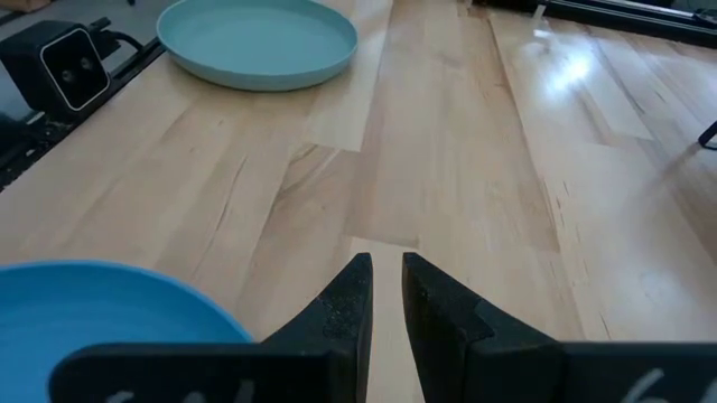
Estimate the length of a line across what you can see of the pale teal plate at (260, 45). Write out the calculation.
True size ≈ 17.4 cm
Edges: (164, 45), (356, 45)
Size in the image = 356 - 164 = 192 px
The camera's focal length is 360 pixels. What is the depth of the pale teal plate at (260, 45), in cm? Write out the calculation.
Depth = focal length × true size / size in the image = 360 × 17.4 / 192 = 32.6 cm
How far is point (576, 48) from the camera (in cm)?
47.4
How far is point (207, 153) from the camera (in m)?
0.25
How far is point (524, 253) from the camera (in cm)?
22.5
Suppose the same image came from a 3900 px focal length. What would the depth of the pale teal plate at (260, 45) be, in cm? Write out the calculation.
Depth = focal length × true size / size in the image = 3900 × 17.4 / 192 = 353.4 cm
